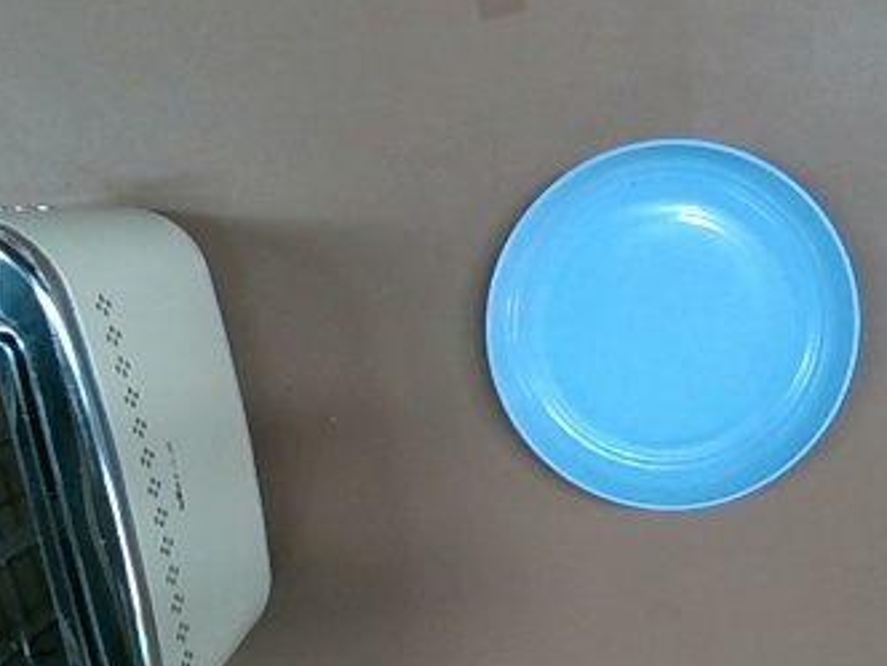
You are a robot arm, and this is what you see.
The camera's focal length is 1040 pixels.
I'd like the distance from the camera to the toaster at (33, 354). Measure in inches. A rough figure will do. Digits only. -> 16
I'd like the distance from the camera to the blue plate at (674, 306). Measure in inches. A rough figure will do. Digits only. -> 22
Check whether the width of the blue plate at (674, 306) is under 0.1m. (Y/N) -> N.
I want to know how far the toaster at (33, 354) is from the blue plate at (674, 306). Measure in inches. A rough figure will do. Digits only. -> 12
